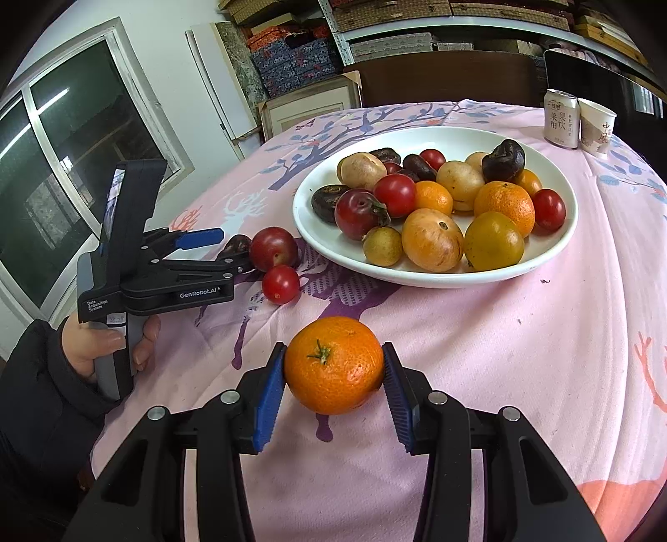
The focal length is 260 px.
### the orange located at <334, 362>, width
4.4 cm.

### As seen in the photo, which lies farther from the camera: the orange located at <334, 362> or the white plate located at <455, 141>?
The white plate.

